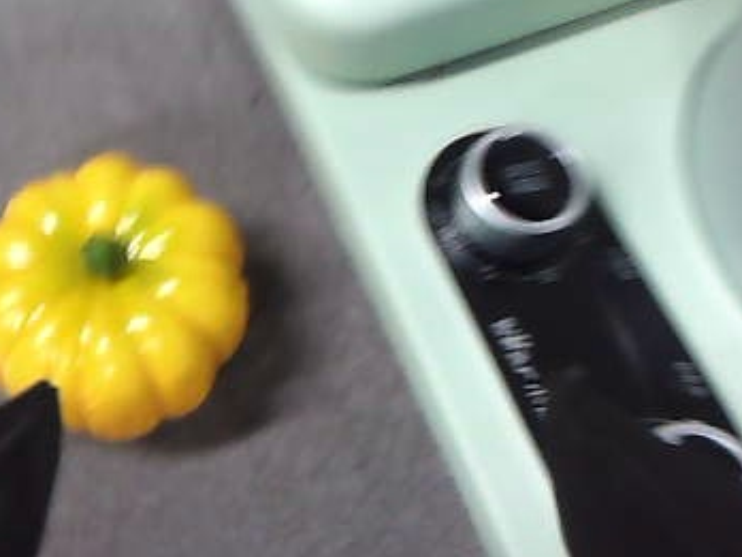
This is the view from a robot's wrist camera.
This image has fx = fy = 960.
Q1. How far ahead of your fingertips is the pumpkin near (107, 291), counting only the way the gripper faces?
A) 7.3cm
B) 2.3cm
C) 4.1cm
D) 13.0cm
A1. D)

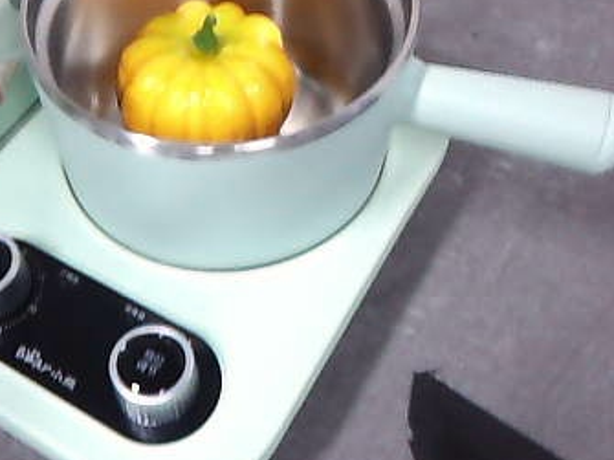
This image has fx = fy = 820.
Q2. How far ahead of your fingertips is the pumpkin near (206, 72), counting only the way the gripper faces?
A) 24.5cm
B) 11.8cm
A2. A)

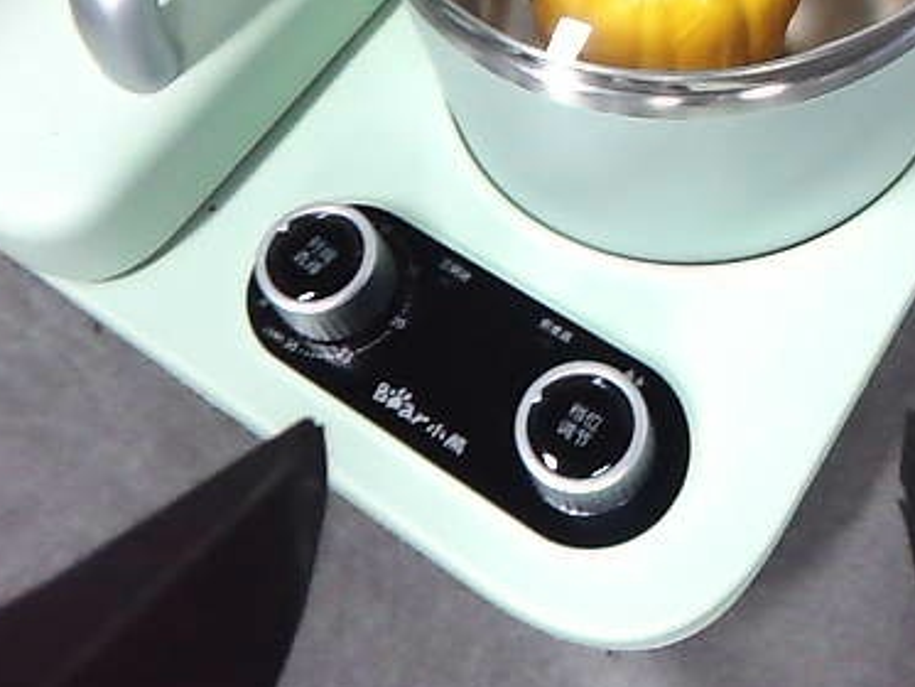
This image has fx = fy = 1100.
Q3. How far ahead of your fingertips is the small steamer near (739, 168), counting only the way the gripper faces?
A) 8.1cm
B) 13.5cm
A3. B)

